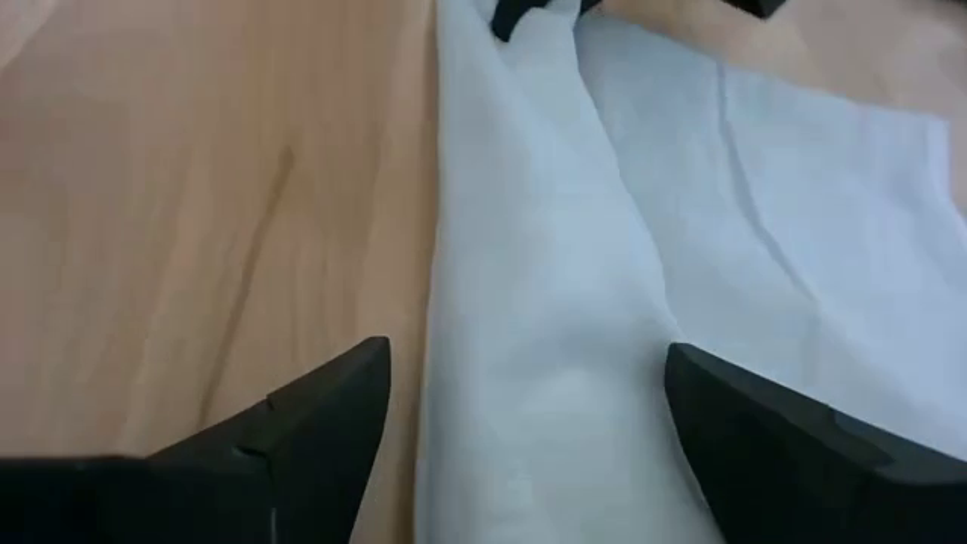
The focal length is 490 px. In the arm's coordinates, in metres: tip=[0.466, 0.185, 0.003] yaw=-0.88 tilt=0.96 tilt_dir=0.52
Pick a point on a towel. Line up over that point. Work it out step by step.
Towel: pixel (574, 302)
Where the gripper would land: (531, 360)
Error right in the picture ≈ 0.011 m
Error up in the picture ≈ 0.015 m
Picture right, in the arm's axes = (cos(yaw), sin(yaw)) = (cos(-0.88), sin(-0.88)) = (0.637, -0.771)
Picture up, in the arm's axes = (-sin(yaw), cos(yaw)) = (0.771, 0.637)
Move = error right * picture right + error up * picture up = 0.011 * (0.637, -0.771) + 0.015 * (0.771, 0.637) = (0.019, 0.001) m
New position = tip + move = (0.466, 0.185) + (0.019, 0.001) = (0.485, 0.186) m
Length of the move = sqrt(0.019^2 + 0.001^2) = 0.019 m
Lined up already (within 0.02 m)? 0.019 < 0.02, so yes
